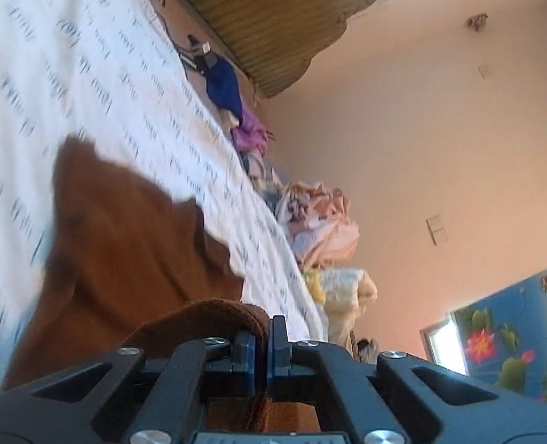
The spot at [536, 191] is further than the spot at [155, 6] by how much? Say it as you would aloud.
=> one hundred thirty-seven centimetres
From the camera's point of view, which is nearer: the spot at [271, 45] or the spot at [52, 264]?
=> the spot at [52, 264]
What's the camera's distance to the spot at [16, 26]? Say it as you would aloud.
=> twenty-four centimetres
So how far away from us is the spot at [516, 172] in this picture? Say it as you would aloud.
=> two hundred twenty-five centimetres
